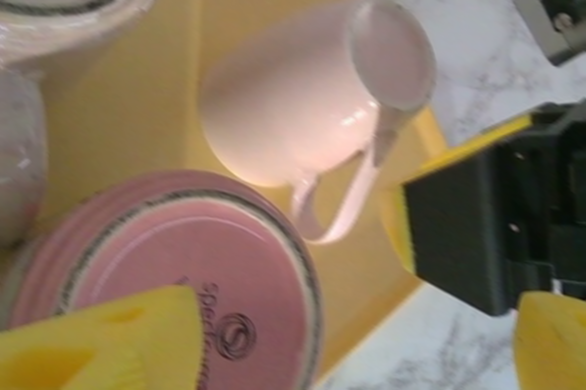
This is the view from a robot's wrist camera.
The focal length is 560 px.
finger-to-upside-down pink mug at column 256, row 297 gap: 2.8 in
